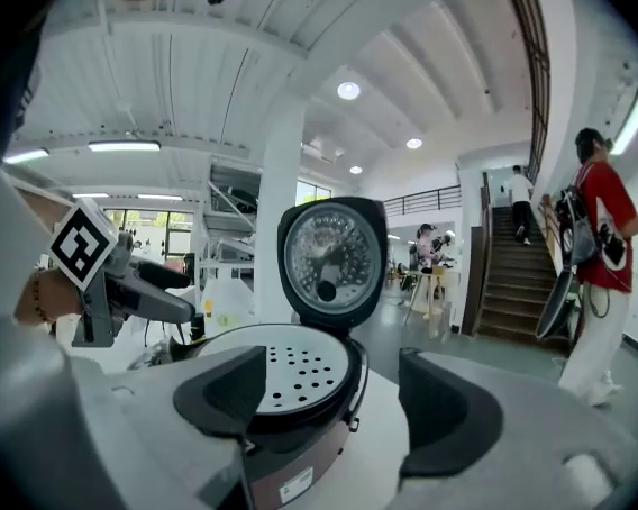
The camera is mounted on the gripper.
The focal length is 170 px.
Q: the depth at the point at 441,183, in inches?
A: approximately 178.3 in
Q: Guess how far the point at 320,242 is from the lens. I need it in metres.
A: approximately 0.362 m
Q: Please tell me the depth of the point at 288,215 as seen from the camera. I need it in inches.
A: approximately 15.2 in
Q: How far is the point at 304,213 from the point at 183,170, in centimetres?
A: approximately 408.3 cm
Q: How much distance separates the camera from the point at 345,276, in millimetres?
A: approximately 334 mm
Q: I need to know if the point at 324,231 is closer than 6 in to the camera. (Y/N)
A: N
